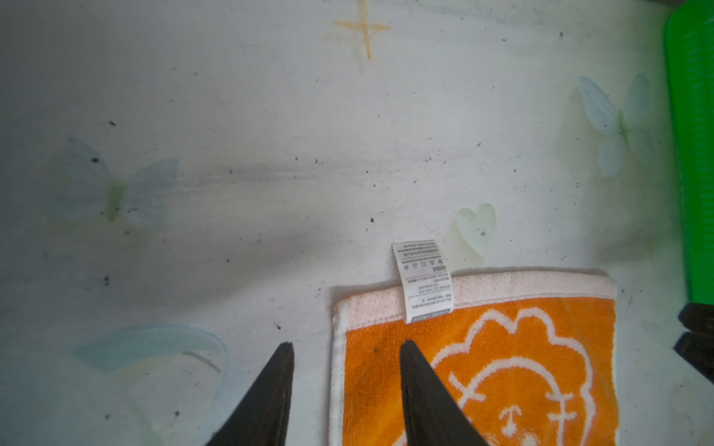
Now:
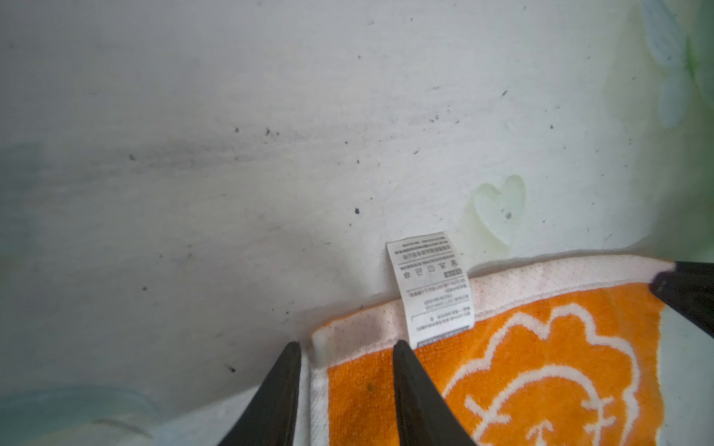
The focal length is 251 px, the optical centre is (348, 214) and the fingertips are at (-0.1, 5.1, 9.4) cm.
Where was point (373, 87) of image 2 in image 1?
[386, 136]
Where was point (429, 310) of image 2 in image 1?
[421, 294]
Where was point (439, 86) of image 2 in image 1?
[432, 137]
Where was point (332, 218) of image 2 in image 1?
[354, 224]
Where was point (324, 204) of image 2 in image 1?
[350, 213]
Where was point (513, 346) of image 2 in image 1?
[488, 336]
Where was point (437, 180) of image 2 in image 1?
[429, 203]
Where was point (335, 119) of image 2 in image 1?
[360, 155]
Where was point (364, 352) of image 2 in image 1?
[373, 323]
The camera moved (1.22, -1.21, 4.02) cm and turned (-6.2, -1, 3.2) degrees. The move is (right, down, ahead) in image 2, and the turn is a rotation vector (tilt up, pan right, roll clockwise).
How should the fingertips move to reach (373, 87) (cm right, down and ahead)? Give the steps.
In image 1: (386, 136)
Lens distortion: small, but non-square pixels can throw off triangulation
Depth by eye ≈ 10.2 cm
Right of the camera ≈ 1.0 cm
Down from the camera ≈ -4.8 cm
From the fingertips = (right, down, depth) − fingertips = (1.0, -4.8, 10.2) − (-0.1, 5.1, 9.4) = (1.1, -9.9, 0.8) cm
Between the fingers? no
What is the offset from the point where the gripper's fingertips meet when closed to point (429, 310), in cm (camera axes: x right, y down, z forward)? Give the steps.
In image 1: (421, 294)
Lens distortion: small
Corrected for the turn = (421, 294) rotated by (6.2, 1, -3.2) degrees = (427, 261)
Shift in y = 261 − 310 = -49 px
Pixels from centre = 261 − 214 = 47 px
Depth = (focal length × move down − pixels from centre × move ahead) / shift = (251 × (-1.21) − 47 × 4.02) / (-49) = (-303.71 − 188.94) / (-49) = -492.65 / (-49) = 10.1 cm
Right of the camera ≈ 3.3 cm
Down from the camera ≈ 3.6 cm
From the fingertips = (right, down, depth) − fingertips = (3.3, 3.6, 10.1) − (-0.1, 5.1, 9.4) = (3.4, -1.5, 0.7) cm
Between the fingers? maybe
